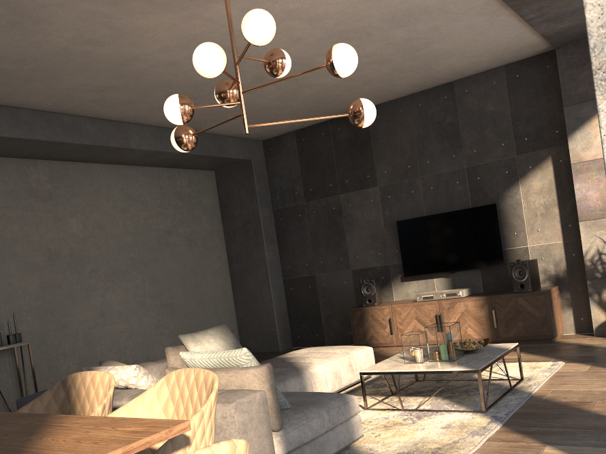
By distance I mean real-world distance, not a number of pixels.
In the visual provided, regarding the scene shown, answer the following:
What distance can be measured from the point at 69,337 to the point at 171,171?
2.73 meters

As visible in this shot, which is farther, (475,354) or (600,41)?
(475,354)

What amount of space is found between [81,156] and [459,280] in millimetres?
4641

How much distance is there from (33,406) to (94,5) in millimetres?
2679

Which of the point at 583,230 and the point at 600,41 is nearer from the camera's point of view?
the point at 600,41

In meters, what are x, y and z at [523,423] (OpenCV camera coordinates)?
(1.37, 1.22, 3.63)

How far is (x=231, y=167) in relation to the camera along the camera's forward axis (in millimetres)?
8850

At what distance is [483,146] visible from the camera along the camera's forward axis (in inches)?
276

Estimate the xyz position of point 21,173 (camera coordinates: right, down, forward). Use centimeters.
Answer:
(-303, -57, 655)

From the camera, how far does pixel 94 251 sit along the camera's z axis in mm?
7114

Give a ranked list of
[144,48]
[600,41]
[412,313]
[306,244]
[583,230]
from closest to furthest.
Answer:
[600,41] < [144,48] < [583,230] < [412,313] < [306,244]

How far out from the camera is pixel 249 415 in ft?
9.30

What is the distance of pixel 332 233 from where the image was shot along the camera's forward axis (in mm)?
8232

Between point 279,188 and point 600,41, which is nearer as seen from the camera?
point 600,41

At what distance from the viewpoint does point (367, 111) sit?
3976 millimetres

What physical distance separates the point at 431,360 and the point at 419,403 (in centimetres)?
34

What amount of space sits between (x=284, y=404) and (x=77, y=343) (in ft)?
13.7

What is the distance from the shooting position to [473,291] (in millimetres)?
7117

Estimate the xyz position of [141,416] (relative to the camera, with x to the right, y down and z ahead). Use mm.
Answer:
(-640, 753, 2332)

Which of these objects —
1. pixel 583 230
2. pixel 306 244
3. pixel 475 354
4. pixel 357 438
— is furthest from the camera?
pixel 306 244

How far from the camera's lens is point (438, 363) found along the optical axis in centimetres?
430

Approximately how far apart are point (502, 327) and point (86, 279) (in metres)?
4.72

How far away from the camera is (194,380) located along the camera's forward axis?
2265mm
